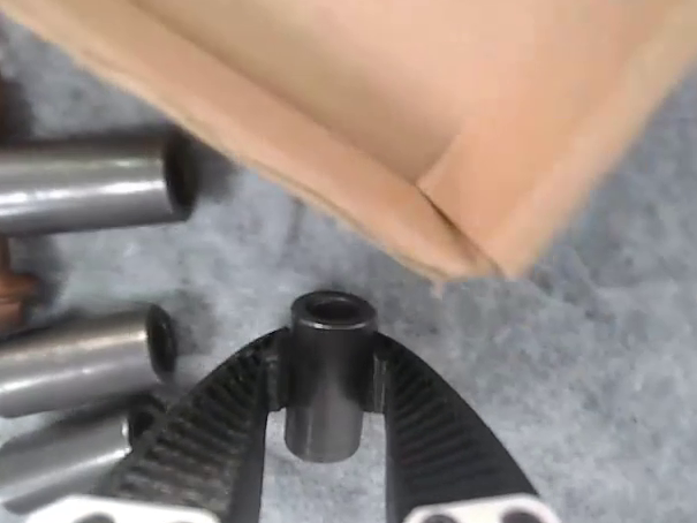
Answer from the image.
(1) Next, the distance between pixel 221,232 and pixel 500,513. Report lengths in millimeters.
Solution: 76 mm
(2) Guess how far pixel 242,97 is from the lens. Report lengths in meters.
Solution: 0.081 m
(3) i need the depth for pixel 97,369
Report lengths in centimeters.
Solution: 10.7 cm
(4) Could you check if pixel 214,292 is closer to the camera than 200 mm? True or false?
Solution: true
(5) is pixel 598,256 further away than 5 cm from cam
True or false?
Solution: true
